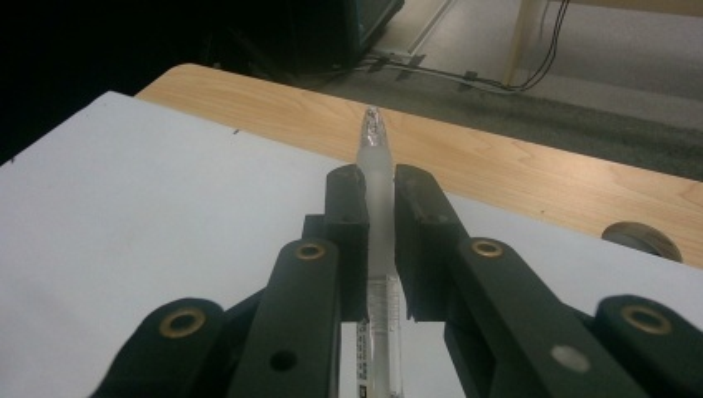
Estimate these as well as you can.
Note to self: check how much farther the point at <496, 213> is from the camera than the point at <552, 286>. 38 mm.
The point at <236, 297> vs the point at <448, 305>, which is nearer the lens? I'd say the point at <448, 305>.
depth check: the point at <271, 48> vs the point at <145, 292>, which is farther My answer is the point at <271, 48>.
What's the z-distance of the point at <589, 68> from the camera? Estimated at 1500 mm.
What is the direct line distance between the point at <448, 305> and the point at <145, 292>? It comes to 250 mm.
